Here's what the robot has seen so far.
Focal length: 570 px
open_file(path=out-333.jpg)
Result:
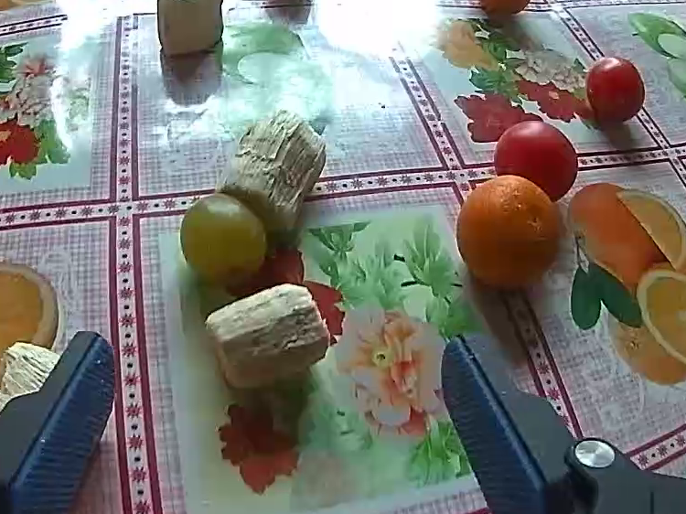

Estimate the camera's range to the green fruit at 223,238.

About 16.1 cm.

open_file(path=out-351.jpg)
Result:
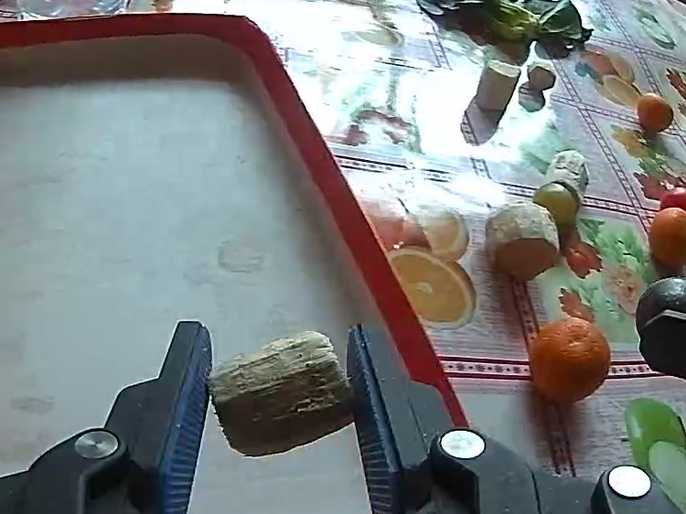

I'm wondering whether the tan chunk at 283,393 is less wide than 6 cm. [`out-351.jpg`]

Yep.

